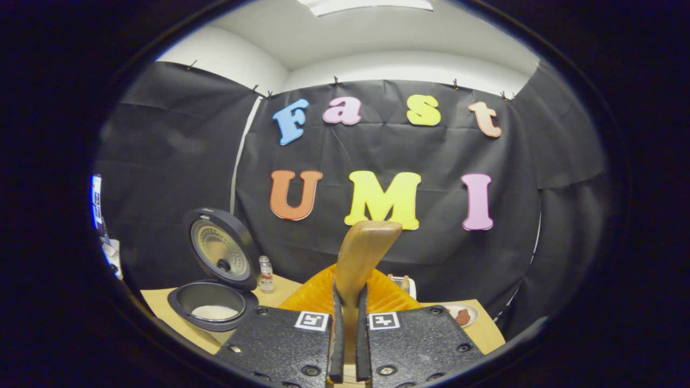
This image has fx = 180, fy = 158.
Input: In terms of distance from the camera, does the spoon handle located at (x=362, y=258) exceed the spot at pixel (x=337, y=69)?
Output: no
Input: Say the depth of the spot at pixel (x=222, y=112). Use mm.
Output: 766 millimetres
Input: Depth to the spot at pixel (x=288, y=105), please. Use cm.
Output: 104.1 centimetres
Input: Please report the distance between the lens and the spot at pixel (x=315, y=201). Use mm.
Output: 870 millimetres
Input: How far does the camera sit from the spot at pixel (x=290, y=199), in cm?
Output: 89.7 centimetres
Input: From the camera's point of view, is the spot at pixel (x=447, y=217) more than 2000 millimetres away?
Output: no
